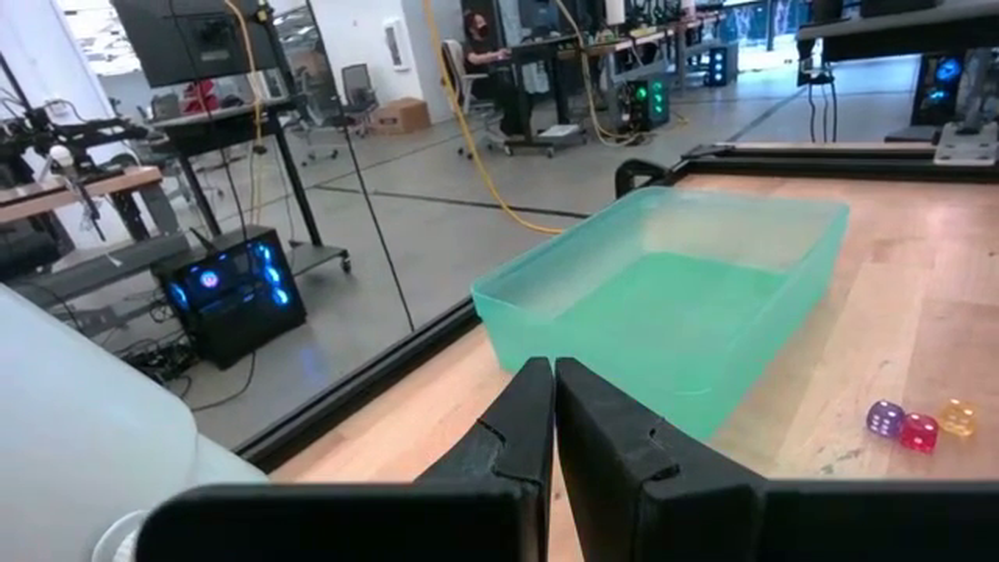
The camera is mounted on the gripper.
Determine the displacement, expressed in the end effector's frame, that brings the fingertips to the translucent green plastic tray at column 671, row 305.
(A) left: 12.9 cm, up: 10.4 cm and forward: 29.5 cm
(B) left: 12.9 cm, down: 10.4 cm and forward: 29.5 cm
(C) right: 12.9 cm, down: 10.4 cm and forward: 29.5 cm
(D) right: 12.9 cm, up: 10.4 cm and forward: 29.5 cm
C
